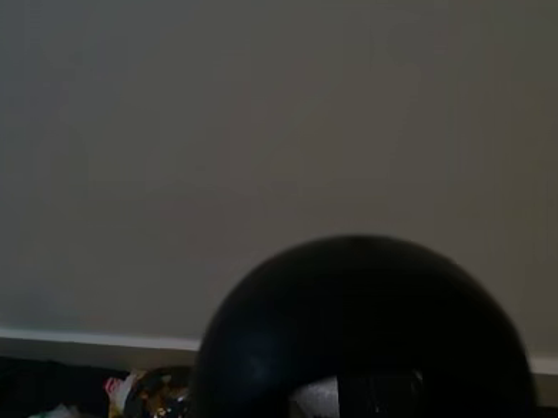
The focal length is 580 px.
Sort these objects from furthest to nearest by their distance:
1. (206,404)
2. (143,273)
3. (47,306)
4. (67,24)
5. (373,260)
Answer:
(47,306) > (143,273) > (67,24) > (206,404) > (373,260)

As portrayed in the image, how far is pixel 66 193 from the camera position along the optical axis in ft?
1.640

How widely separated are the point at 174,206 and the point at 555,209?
28.5 cm

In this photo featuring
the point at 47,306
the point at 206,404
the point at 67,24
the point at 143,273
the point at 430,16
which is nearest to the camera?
the point at 206,404

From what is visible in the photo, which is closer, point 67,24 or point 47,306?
point 67,24

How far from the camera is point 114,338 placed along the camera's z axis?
0.685m

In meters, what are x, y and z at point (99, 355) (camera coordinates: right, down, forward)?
(-0.232, 0.189, 0.717)

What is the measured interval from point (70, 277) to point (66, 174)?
171mm

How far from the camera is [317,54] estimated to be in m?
0.348

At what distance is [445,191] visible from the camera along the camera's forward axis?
1.318ft

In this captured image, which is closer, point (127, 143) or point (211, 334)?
point (211, 334)

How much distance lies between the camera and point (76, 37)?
377mm

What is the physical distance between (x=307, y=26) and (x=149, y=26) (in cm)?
10.0

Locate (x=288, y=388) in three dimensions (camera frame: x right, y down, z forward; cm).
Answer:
(0.1, 2.2, 6.8)

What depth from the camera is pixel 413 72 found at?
13.49 inches

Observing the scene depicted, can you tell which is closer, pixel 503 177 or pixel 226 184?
pixel 503 177

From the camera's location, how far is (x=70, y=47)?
1.260 ft

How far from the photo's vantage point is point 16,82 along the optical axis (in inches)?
16.42

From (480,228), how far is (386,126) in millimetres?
111

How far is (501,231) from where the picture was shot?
41.7 cm

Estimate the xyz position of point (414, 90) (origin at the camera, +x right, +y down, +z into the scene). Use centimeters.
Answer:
(8.0, -7.0, 35.1)

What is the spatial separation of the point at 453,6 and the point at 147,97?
206mm

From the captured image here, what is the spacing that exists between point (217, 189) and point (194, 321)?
0.711 ft
